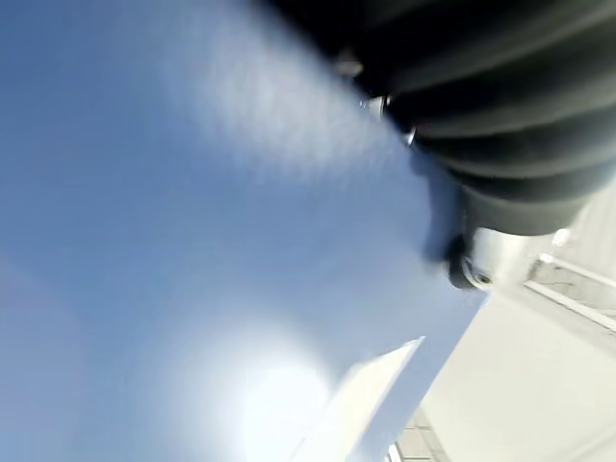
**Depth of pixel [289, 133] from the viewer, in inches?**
2.5 in

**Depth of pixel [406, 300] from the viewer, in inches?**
4.8 in

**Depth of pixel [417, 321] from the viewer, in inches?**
5.3 in

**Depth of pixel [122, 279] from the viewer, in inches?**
2.4 in

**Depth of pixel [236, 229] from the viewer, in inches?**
2.7 in

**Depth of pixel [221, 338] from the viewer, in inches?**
3.0 in

